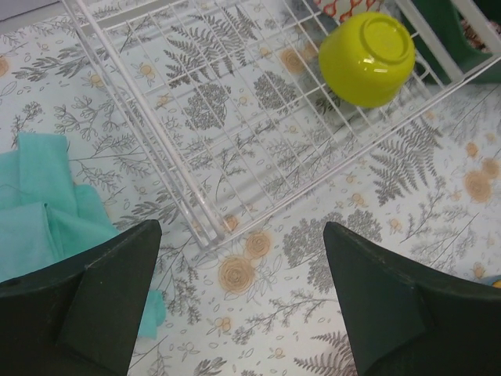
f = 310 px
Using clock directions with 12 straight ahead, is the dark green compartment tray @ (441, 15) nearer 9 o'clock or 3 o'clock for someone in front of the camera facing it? 9 o'clock
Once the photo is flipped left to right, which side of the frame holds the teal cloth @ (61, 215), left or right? right
